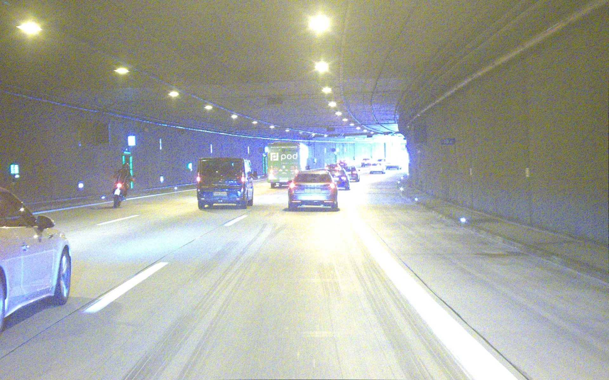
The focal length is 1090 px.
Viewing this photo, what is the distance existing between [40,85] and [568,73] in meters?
24.3

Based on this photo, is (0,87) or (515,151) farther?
(0,87)

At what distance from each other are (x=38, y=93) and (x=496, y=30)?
2192 centimetres

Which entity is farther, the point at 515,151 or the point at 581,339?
the point at 515,151

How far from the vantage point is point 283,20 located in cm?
2627

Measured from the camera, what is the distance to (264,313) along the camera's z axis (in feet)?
37.6

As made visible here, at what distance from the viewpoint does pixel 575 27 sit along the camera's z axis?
766 inches

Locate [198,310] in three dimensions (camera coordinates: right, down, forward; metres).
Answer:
(-1.11, 1.33, 11.64)

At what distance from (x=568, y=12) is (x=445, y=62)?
18.7m

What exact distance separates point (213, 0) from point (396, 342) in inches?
568

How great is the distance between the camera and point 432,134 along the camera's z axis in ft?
172

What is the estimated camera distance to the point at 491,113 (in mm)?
32115

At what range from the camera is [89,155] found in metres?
49.7

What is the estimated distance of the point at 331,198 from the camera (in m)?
38.0

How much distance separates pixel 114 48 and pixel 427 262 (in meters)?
15.9

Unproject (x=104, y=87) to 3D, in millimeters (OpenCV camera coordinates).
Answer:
(-8270, -4109, 45438)

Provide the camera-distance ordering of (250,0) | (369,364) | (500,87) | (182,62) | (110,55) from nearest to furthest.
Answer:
(369,364) → (250,0) → (500,87) → (110,55) → (182,62)

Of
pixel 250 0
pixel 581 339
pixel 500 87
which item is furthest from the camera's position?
pixel 500 87

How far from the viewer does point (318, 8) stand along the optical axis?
80.0ft

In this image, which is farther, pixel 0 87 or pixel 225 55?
pixel 0 87

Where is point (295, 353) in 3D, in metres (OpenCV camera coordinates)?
(-0.06, 1.39, 9.03)

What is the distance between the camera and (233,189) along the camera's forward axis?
130 ft

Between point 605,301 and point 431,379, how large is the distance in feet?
17.8
